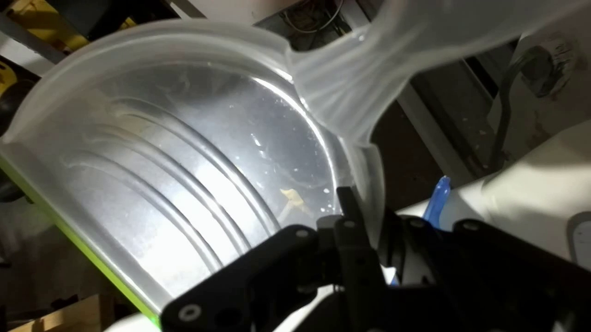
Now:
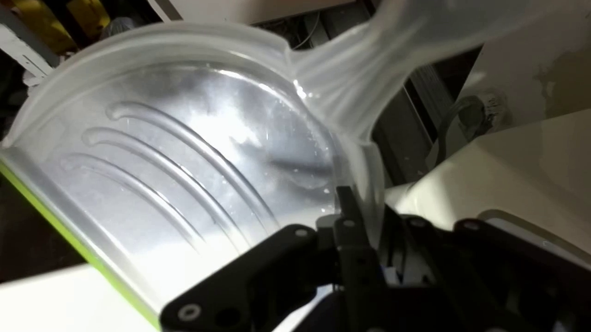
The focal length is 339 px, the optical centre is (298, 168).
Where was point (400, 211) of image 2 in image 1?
[477, 210]
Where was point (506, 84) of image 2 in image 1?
[575, 26]
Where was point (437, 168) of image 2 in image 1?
[514, 164]
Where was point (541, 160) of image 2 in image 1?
out of view
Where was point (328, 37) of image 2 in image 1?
[360, 4]
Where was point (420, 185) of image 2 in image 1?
[497, 182]
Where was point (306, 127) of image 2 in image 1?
moved
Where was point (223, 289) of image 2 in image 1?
on the gripper
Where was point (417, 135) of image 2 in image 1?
[473, 92]
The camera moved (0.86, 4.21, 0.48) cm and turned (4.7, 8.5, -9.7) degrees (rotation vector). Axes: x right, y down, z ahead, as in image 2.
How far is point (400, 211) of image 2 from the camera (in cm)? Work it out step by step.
In image 1: (477, 210)
Lens distortion: small
With the camera's turn undone = (477, 210) rotated by (-4.7, -8.5, 9.7) degrees = (408, 259)
Parallax in y = 259 − 211 = 48 px
Pixels from centre = 259 − 168 = 91 px
Depth = (focal length × move down − pixels from centre × move ahead) ÷ parallax = (339 × 4.21 − 91 × 0.48) ÷ 48 = (1427.19 − 43.68) ÷ 48 = 1383.51 ÷ 48 = 28.8 cm
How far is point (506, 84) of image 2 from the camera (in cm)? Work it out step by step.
In image 1: (575, 26)
Lens distortion: small
With the camera's turn undone = (575, 26) rotated by (-4.7, -8.5, 9.7) degrees = (509, 108)
Parallax in y = 108 − 84 = 24 px
Pixels from centre = 108 − 168 = -60 px
Depth = (focal length × move down − pixels from centre × move ahead) ÷ parallax = (339 × 4.21 − (-60) × 0.48) ÷ 24 = (1427.19 − (-28.8)) ÷ 24 = 1455.99 ÷ 24 = 60.7 cm
